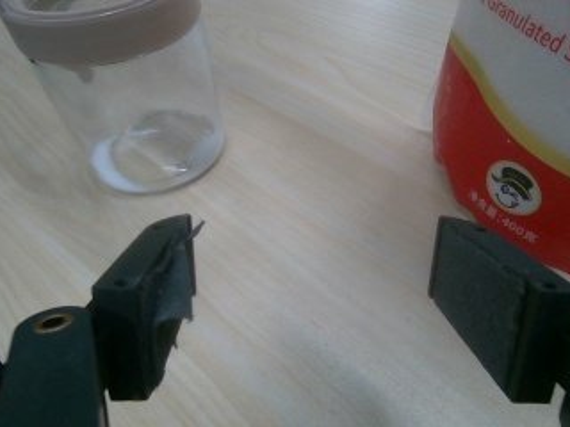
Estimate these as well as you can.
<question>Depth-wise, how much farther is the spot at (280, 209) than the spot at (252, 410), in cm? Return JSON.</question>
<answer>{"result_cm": 6}</answer>
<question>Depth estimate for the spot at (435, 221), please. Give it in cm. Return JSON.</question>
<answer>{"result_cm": 19}</answer>
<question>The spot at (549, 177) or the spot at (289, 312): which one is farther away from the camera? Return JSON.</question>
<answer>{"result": "spot at (289, 312)"}</answer>
